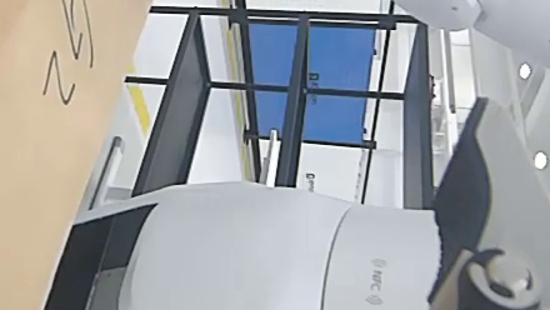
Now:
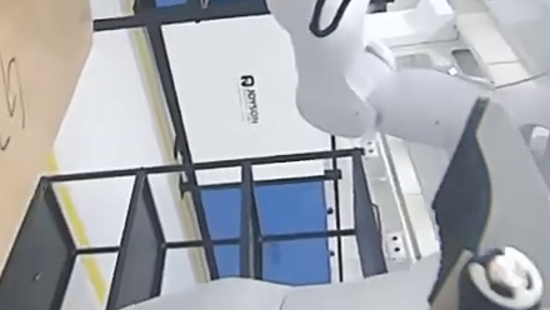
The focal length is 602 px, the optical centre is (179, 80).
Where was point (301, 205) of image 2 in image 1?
[349, 52]
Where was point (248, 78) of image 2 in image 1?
out of view
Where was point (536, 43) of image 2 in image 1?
out of view
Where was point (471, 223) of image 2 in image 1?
on the gripper
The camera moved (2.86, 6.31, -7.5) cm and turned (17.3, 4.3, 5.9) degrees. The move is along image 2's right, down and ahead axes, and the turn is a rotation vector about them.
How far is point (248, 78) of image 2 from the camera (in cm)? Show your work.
Same point in image 1: out of view, so can't triangulate
Depth by eye ≈ 362.7 cm
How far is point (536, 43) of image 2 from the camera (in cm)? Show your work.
Same point in image 1: out of view, so can't triangulate
Depth by eye ≈ 462.5 cm
